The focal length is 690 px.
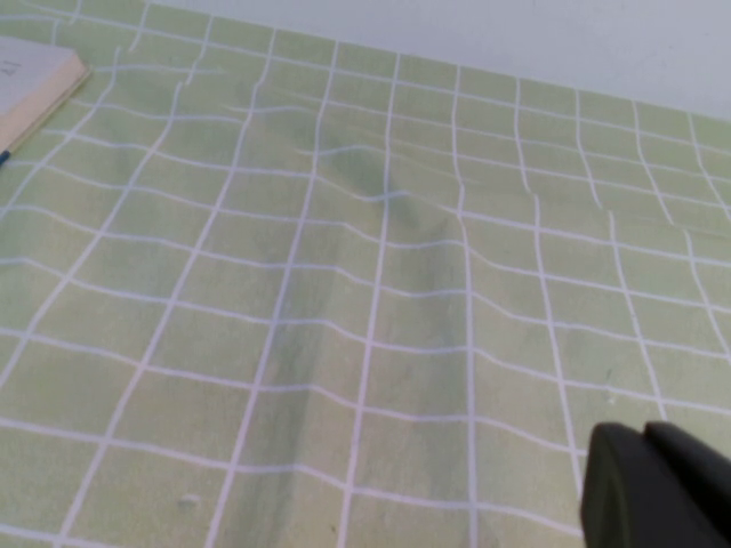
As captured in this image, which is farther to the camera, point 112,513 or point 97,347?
point 97,347

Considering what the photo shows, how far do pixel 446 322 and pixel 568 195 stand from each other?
0.551 feet

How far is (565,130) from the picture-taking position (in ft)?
1.698

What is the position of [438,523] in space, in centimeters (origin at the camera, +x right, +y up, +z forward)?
(2.7, -8.7, 25.9)

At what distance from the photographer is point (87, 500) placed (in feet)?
0.789

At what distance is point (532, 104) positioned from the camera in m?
0.534

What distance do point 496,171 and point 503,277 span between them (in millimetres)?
113

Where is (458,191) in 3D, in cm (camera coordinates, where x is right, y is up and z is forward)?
(5.8, 6.0, 42.6)

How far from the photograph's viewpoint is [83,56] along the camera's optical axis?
1.514 ft

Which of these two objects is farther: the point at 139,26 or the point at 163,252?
the point at 139,26

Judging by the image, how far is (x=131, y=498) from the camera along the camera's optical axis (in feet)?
0.800

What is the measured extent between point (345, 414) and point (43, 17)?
381mm

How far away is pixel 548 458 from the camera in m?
0.291

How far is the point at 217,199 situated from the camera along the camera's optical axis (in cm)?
37.9

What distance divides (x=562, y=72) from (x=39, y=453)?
0.474 m

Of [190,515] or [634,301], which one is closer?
[190,515]

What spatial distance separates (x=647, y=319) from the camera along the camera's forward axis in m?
0.372

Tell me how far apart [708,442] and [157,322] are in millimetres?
252

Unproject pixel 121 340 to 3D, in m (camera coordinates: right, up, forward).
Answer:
(-0.102, -0.022, 0.294)

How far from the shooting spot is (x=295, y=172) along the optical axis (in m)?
0.410

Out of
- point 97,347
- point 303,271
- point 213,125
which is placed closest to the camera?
point 97,347

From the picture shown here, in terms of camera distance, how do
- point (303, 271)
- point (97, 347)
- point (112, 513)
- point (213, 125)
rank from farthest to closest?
point (213, 125) → point (303, 271) → point (97, 347) → point (112, 513)

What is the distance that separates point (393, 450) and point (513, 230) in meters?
0.180
